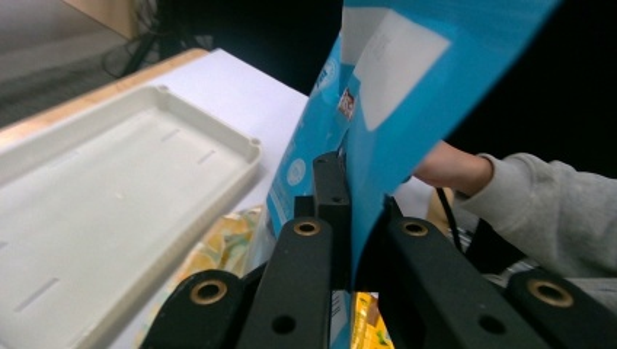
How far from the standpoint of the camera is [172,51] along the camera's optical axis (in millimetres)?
1565

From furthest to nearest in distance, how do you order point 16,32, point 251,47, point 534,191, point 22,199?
1. point 16,32
2. point 251,47
3. point 534,191
4. point 22,199

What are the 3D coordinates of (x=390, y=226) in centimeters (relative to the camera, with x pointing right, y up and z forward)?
(2.0, -1.2, 7.6)

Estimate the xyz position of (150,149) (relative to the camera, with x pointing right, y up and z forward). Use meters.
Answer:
(-0.213, 0.034, 0.424)

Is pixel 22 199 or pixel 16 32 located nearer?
pixel 22 199

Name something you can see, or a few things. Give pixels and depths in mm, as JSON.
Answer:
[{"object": "cream tray", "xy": [109, 197], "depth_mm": 361}, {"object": "blue snack bag", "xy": [406, 109], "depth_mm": 71}]

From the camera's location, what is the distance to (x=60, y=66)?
147.3 cm

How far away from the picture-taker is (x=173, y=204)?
37.9 cm

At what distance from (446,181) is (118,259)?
39.0 centimetres

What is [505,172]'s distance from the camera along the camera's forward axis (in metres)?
0.398

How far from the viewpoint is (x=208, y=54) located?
0.622 metres

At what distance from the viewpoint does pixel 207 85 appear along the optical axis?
559 mm

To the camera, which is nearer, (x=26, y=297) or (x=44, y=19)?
(x=26, y=297)

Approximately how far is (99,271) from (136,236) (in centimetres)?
4.7

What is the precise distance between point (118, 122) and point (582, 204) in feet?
2.020

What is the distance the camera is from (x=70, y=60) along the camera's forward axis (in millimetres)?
1524

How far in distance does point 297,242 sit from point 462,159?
15.28 inches

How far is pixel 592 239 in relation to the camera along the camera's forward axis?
0.386 metres
